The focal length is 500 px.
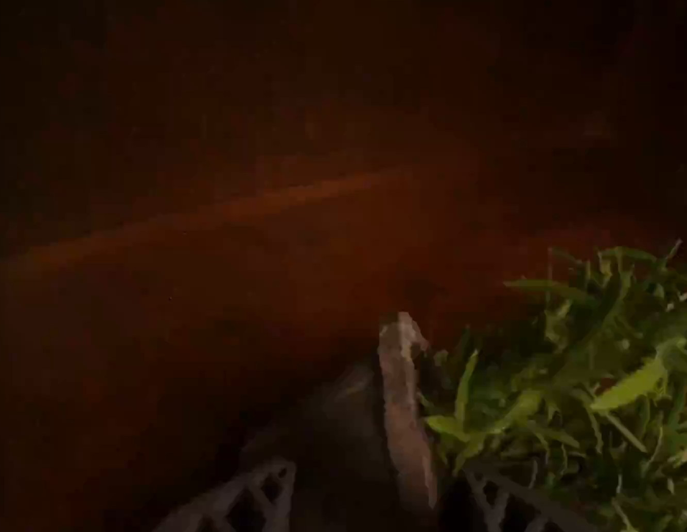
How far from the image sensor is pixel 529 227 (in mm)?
351

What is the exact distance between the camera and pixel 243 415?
0.209 metres

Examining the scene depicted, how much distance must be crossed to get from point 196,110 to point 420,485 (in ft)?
0.800

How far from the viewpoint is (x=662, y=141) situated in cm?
45.8

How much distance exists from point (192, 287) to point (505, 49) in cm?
28.2

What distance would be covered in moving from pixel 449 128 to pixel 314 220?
14.2 cm

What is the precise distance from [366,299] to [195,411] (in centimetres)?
11.0

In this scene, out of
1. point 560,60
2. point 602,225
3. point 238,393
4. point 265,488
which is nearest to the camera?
point 265,488

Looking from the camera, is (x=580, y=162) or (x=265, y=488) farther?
(x=580, y=162)

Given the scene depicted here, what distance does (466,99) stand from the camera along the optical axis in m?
0.381

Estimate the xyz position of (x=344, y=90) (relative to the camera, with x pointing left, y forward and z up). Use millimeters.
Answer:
(0, 322, 111)

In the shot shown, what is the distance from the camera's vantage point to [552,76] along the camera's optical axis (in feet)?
1.371

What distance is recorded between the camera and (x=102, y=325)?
24.0 cm

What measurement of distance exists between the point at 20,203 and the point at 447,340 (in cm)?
23.4

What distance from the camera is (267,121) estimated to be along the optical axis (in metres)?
0.307

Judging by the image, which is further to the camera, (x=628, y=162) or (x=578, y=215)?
(x=628, y=162)

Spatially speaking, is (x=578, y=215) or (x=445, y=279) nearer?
(x=445, y=279)

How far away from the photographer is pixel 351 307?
0.267 metres

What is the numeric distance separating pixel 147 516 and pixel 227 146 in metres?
0.209

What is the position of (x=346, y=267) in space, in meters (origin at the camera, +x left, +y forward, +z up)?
(-0.002, 0.293, 0.000)

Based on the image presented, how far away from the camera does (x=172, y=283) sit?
26.7 cm

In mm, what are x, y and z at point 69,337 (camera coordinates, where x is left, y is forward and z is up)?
(130, 232, -32)

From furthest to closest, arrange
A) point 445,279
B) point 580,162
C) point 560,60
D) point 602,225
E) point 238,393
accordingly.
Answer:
point 580,162, point 560,60, point 602,225, point 445,279, point 238,393
